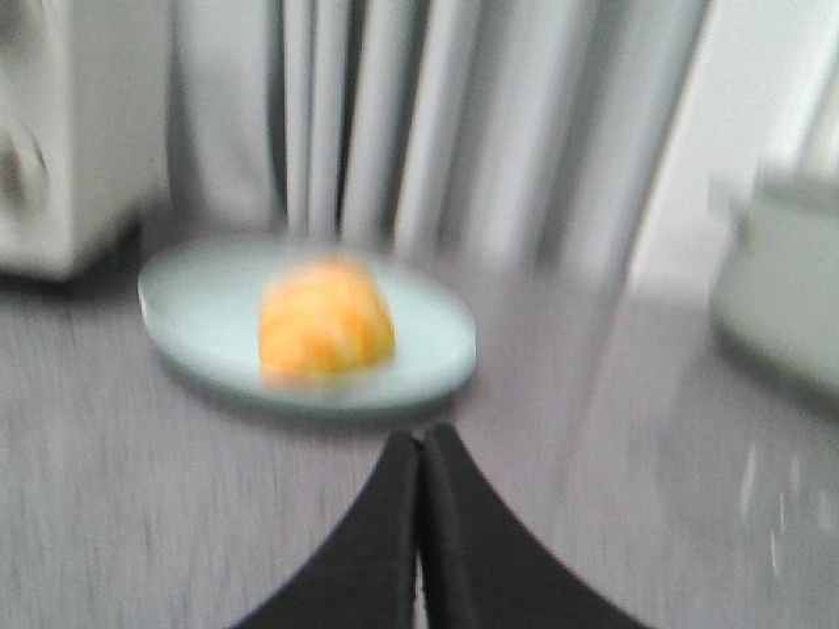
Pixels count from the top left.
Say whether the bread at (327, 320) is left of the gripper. yes
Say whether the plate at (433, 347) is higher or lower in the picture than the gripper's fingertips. higher
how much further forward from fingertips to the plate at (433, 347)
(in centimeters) approx. 30.1 centimeters
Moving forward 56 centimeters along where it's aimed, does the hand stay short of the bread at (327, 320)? no
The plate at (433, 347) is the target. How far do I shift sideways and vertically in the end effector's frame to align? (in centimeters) right: 1.0 centimeters, down: 11.3 centimeters
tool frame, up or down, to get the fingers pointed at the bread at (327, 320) down
